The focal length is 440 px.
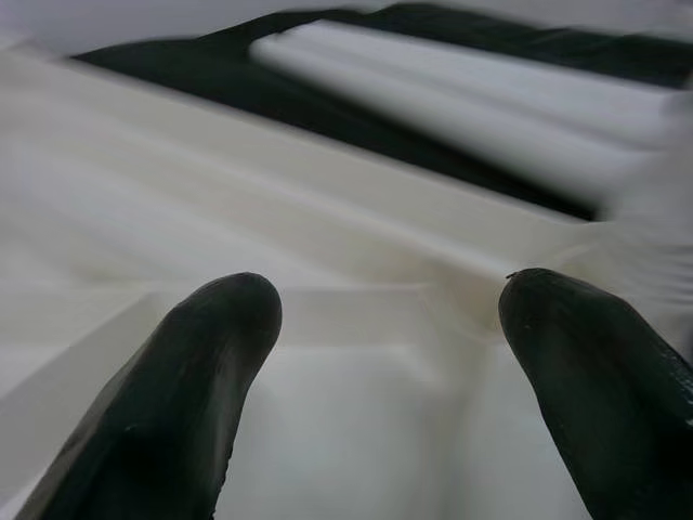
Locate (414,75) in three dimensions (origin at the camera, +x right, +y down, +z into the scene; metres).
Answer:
(0.044, -0.130, 0.315)

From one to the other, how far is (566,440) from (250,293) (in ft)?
0.21

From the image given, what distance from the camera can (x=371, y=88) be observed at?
0.31m

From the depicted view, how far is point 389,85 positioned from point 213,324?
0.27m

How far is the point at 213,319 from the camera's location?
0.251 ft

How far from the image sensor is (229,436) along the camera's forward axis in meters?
0.07

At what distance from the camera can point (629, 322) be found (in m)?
0.07

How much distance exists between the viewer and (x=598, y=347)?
0.07 m

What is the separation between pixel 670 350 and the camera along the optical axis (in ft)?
0.21

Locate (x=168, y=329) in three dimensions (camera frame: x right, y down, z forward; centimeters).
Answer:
(-3.0, 1.2, 7.2)

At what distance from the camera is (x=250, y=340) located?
84 millimetres

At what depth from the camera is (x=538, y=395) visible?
87 mm

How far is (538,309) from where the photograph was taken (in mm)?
87

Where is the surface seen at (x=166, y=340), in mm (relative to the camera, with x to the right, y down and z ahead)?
(-29, 13, 68)

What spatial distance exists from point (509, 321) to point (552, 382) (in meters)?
0.02
